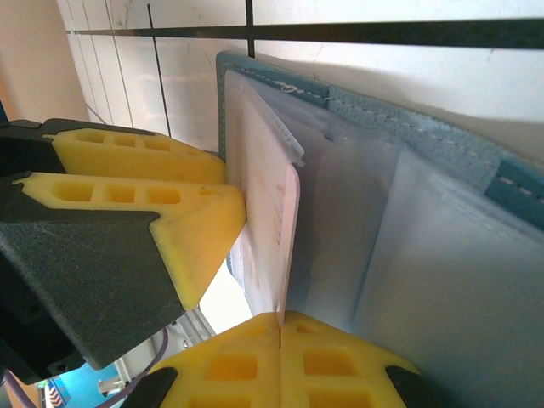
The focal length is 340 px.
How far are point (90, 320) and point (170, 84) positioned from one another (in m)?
0.126

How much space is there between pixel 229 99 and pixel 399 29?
6.9cm

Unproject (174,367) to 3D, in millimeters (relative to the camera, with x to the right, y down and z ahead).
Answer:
(-19, 31, 64)

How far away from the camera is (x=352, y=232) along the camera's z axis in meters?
0.084

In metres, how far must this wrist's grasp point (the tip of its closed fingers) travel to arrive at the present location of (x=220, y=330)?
0.155

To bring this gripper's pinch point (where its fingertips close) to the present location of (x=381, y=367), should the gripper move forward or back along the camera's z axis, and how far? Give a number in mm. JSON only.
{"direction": "back", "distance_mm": 29}

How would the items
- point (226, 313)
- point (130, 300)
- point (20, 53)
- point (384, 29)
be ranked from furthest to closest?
1. point (20, 53)
2. point (226, 313)
3. point (130, 300)
4. point (384, 29)

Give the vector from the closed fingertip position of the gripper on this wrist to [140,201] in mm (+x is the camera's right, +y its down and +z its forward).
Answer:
(-39, -36, 1)

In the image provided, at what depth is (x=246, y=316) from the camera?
0.586 ft

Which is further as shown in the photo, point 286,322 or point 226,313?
point 226,313

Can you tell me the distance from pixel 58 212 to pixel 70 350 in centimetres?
5.3

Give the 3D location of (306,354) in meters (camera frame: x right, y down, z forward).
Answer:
(0.007, 0.030, 0.069)

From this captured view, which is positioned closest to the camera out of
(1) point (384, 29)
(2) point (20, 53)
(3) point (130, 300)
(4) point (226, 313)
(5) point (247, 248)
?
(1) point (384, 29)

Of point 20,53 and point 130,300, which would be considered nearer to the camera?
point 130,300

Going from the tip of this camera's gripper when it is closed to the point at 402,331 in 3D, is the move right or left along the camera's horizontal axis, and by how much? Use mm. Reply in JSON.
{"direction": "right", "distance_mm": 28}

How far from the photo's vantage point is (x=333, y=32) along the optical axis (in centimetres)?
7.5

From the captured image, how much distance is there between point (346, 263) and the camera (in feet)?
0.294

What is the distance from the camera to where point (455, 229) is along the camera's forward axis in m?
0.061

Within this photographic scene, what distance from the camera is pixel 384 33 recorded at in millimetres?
65

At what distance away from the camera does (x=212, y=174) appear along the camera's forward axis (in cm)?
13.2

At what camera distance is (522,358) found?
5.6 cm

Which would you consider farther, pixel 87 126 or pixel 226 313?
pixel 226 313

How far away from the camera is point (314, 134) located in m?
0.087

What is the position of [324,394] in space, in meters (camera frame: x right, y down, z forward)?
(0.009, 0.032, 0.058)

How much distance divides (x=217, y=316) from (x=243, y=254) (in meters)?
0.112

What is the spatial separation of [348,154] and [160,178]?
0.076 meters

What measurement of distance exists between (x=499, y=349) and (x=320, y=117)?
60 millimetres
